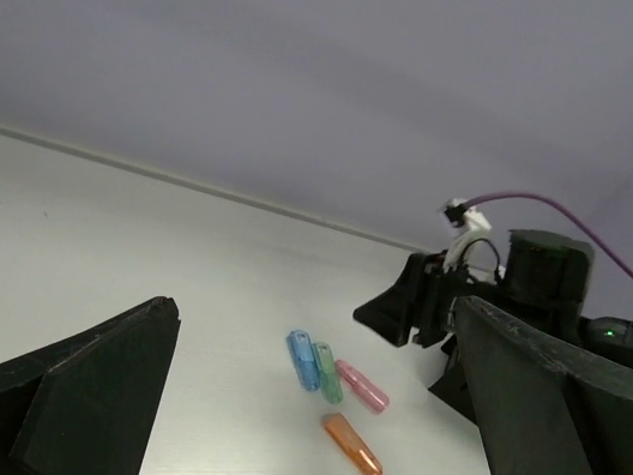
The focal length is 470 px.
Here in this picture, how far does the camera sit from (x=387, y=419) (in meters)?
0.581

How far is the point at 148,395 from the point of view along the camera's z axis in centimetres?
12.8

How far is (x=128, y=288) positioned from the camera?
552mm

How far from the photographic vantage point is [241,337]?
0.573 metres

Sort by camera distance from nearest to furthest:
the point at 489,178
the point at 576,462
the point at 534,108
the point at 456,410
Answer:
the point at 576,462 < the point at 456,410 < the point at 534,108 < the point at 489,178

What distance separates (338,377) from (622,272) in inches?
26.14

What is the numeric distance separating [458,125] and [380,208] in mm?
204

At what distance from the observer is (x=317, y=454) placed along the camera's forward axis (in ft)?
1.640

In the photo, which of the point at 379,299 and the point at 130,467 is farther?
the point at 379,299

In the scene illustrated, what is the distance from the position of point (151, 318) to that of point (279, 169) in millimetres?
685

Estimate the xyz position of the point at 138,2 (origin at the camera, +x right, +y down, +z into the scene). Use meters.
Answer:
(-0.227, -0.299, 0.613)

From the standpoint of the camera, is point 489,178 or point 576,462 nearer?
point 576,462

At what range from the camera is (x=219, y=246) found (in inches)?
26.76

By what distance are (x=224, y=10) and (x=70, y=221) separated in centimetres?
33.9

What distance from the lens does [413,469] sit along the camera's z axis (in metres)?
0.540

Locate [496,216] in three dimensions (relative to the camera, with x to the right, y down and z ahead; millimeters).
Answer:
(374, -43, 958)

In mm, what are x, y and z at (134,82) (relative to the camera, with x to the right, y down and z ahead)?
(-256, -219, 675)

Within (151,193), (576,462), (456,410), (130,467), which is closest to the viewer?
(576,462)

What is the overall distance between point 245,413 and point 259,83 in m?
0.464

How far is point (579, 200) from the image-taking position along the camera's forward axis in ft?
3.163

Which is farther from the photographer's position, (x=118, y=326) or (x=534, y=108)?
(x=534, y=108)

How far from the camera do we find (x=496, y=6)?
2.251 feet

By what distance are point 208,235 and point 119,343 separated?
0.585 meters
